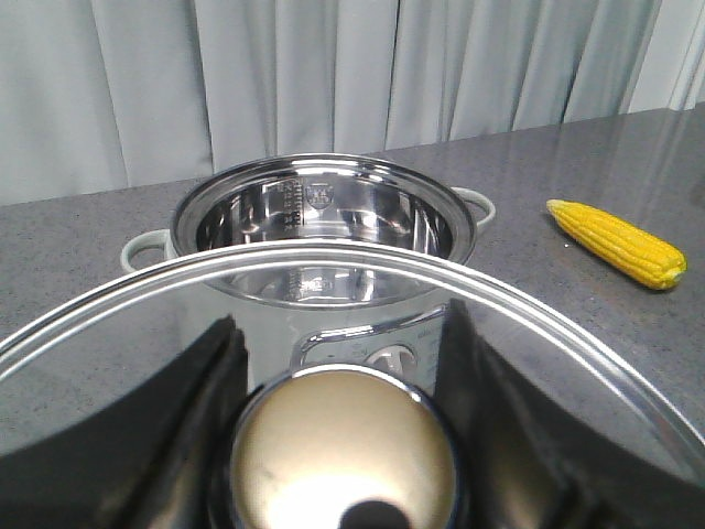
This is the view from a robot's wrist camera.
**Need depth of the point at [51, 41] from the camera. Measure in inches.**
about 24.2 inches

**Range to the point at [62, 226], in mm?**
about 649 millimeters

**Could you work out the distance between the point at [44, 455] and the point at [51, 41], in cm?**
about 67.3 centimeters

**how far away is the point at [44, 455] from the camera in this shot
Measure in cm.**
about 6.8 centimeters

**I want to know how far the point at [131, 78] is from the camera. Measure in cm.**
about 66.6 centimeters

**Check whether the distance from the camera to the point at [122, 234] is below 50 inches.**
yep

